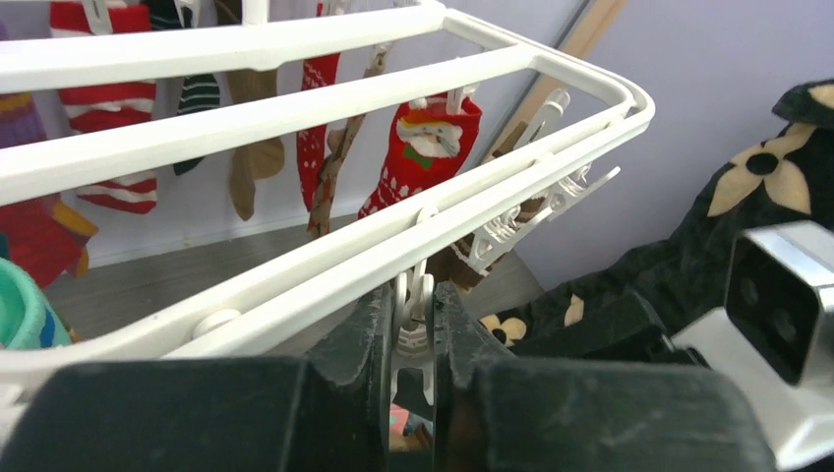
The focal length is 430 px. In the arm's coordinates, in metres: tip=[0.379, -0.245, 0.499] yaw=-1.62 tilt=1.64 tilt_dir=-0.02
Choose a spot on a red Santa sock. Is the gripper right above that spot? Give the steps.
Red Santa sock: pixel (433, 138)
Where the gripper would land: (409, 289)
Offset right in the picture ≈ 0.047 m
Offset up in the picture ≈ 0.229 m
Picture right, in the arm's axes = (cos(yaw), sin(yaw)) = (cos(-1.62), sin(-1.62)) = (-0.049, -0.999)
Picture up, in the arm's axes = (-sin(yaw), cos(yaw)) = (0.999, -0.049)
Move = offset right × picture right + offset up × picture up = 0.047 × (-0.049, -0.999) + 0.229 × (0.999, -0.049) = (0.226, -0.058) m
Goal = tip + move = (0.379, -0.245) + (0.226, -0.058) = (0.605, -0.303) m
Length of the move = √(0.226² + (-0.058)²) = 0.233 m
Lined up (within 0.02 m)? 0.233 ≥ 0.02, so no
